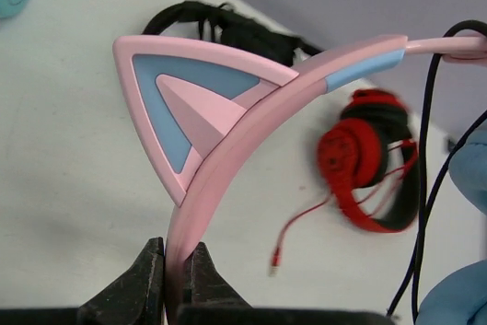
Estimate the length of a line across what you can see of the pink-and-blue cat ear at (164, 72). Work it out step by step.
Physical span ≈ 4.0 cm
Opposite edges: (124, 36), (229, 131)
Span in the image = √((229 − 124)² + (131 − 36)²) = 142 px
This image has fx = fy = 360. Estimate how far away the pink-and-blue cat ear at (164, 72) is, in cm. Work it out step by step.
Distance from the camera = focal length × physical span / span in the image = 360 × 4.0 / 142 = 10.1 cm
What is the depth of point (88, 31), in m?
0.392
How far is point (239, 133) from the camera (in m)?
0.108
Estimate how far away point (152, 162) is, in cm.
11.5
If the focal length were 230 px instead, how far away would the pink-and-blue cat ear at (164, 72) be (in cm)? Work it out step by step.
Distance from the camera = focal length × physical span / span in the image = 230 × 4.0 / 142 = 6.5 cm
